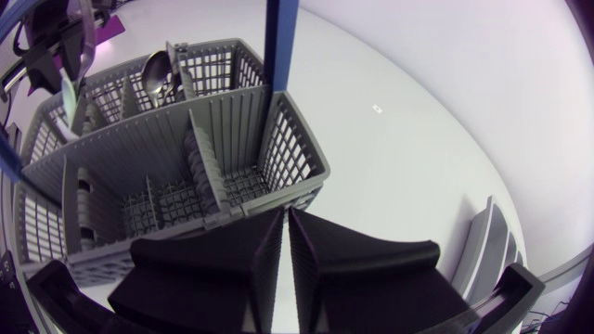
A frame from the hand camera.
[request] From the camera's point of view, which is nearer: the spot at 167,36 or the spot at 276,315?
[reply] The spot at 276,315
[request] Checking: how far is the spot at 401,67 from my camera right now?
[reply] Around 50.7 cm
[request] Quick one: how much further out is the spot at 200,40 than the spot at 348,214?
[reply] Around 13.6 cm
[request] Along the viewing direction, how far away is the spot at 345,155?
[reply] Around 27.5 cm
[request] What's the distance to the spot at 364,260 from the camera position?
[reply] Around 4.0 cm
